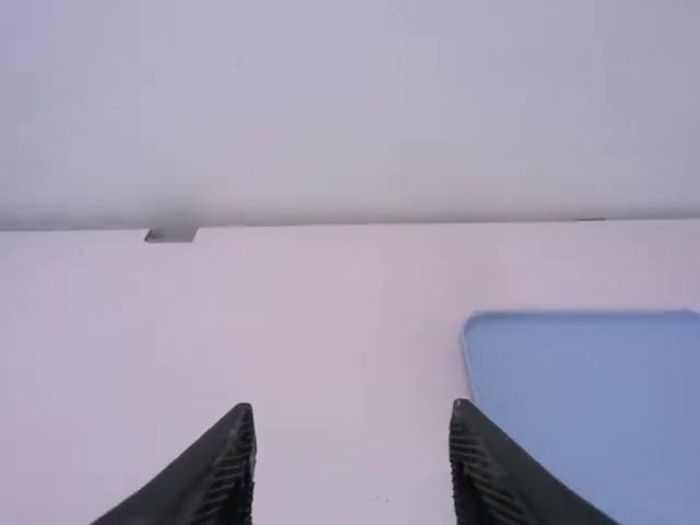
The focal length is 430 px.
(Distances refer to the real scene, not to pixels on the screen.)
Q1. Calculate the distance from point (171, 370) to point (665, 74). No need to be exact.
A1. 24in

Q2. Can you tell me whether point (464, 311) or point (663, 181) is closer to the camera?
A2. point (464, 311)

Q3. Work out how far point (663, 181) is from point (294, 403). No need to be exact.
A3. 22in

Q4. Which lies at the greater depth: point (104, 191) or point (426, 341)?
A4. point (104, 191)

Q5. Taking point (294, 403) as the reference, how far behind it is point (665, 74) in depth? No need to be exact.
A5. 4in

